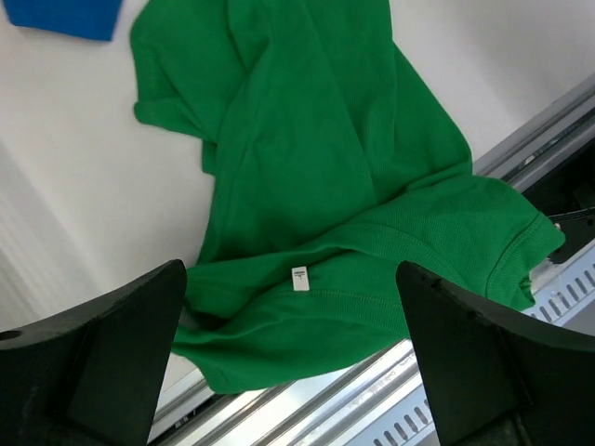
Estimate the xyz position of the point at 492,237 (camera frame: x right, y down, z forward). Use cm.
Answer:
(13.7, 0.8, 25.4)

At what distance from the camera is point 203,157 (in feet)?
0.95

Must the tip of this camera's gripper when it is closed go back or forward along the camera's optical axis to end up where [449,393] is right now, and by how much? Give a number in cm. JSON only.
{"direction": "back", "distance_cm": 4.4}

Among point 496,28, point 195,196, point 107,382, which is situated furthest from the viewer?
point 496,28

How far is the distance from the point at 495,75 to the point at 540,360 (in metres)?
0.33

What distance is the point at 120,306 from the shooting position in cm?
9.7

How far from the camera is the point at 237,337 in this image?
0.27 meters

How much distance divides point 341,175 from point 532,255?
0.485 feet

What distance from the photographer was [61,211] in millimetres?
284

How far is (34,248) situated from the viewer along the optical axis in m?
0.28

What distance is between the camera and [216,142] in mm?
280

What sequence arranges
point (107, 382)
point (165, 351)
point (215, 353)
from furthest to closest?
point (215, 353) → point (165, 351) → point (107, 382)

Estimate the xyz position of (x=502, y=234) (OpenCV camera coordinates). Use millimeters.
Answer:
(143, 6, 253)

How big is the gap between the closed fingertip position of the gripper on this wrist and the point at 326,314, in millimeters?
135

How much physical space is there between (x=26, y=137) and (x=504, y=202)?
36.5cm

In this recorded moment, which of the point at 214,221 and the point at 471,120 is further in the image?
the point at 471,120

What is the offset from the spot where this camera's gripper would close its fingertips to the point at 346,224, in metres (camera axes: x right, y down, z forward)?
(0.038, -0.021, 0.126)

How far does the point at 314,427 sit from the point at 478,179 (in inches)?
9.47

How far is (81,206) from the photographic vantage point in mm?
285

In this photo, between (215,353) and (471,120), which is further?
(471,120)

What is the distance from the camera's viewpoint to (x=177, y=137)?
294 mm

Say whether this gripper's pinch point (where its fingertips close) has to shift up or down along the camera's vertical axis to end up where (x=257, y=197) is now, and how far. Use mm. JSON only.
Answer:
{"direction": "up", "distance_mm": 42}

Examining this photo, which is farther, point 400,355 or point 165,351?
point 400,355

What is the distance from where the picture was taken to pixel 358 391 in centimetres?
30.5

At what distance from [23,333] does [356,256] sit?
22.1 cm

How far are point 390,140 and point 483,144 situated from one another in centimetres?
9.2

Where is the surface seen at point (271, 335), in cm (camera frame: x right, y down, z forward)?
(-2.1, 8.3, 27.4)
